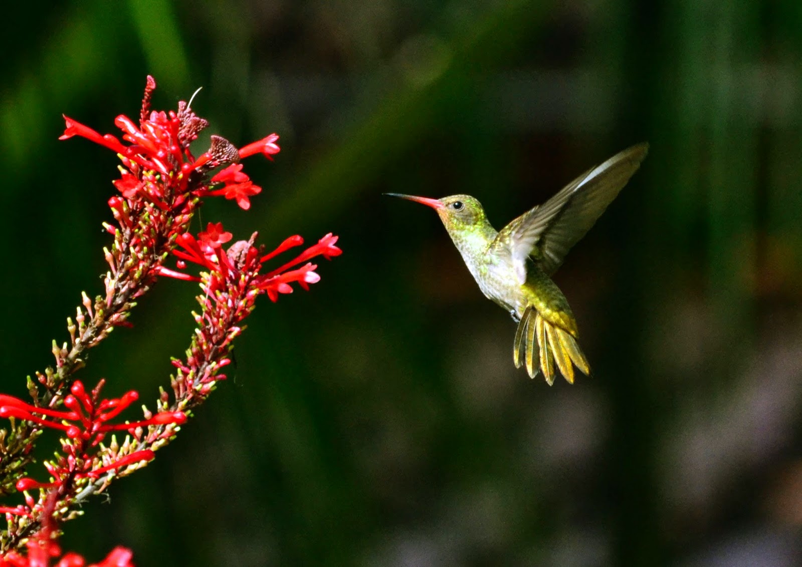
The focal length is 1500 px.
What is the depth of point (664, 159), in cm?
56.7
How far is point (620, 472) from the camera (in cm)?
63.2
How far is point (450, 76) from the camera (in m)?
0.558
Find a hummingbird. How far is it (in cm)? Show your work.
Pixel: (535, 260)
Opposite edges: (516, 366), (585, 171)
Apparent size = √((585 - 516)² + (366 - 171)²) = 207 px
Actual size ≈ 7.3 cm
Distance = focal length × actual size / apparent size = 1500 × 7.3 / 207 = 52.9 cm
